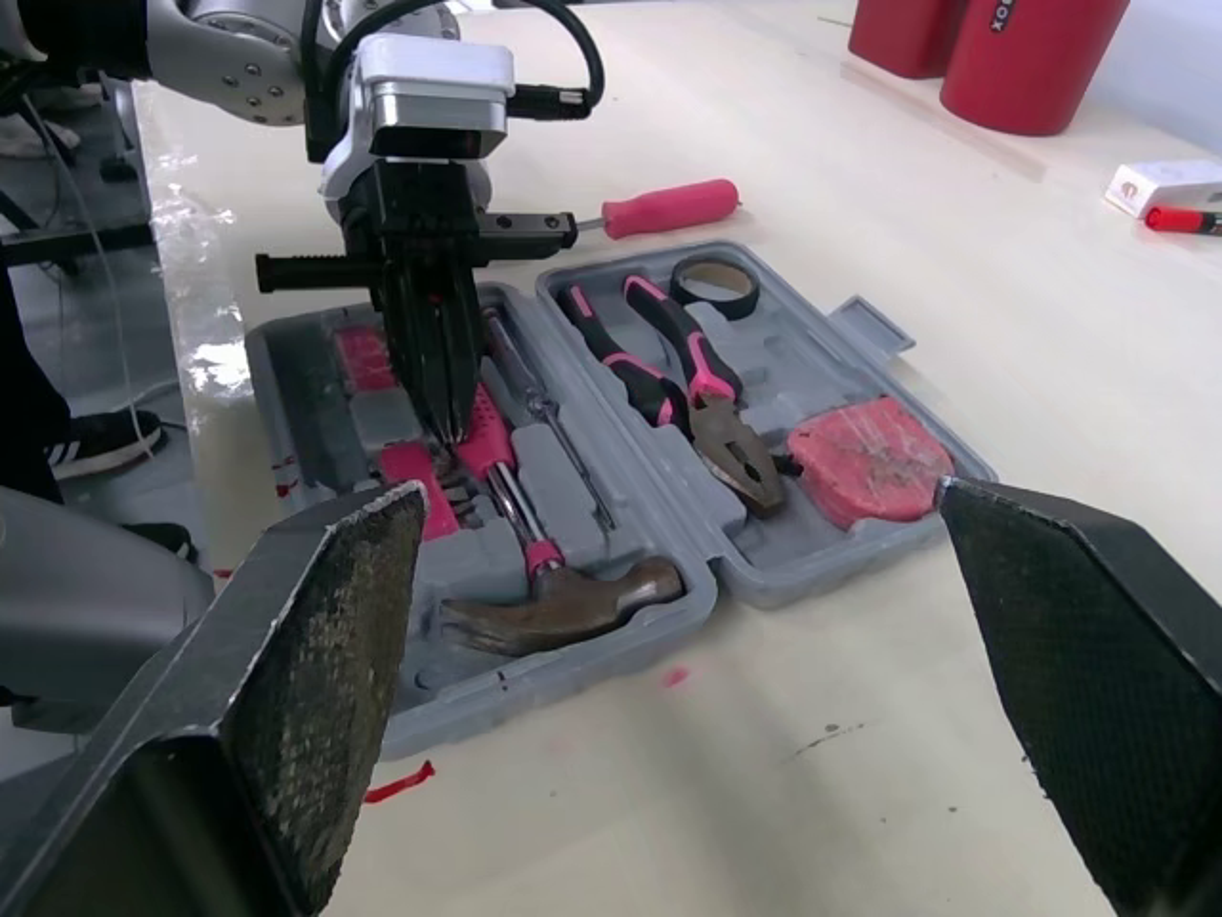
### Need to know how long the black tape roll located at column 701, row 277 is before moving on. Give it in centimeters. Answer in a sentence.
Tip to tip, the black tape roll located at column 701, row 277 measures about 4.3 centimeters.

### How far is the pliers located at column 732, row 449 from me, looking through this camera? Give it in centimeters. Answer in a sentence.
Looking through the camera, the pliers located at column 732, row 449 is about 28.3 centimeters away.

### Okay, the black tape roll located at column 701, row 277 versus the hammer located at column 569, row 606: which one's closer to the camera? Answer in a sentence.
From the camera's viewpoint, the closer of the black tape roll located at column 701, row 277 and the hammer located at column 569, row 606 is the hammer.

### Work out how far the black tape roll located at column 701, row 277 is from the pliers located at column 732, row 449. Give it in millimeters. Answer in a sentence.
The distance from the black tape roll located at column 701, row 277 to the pliers located at column 732, row 449 is 123 millimeters.

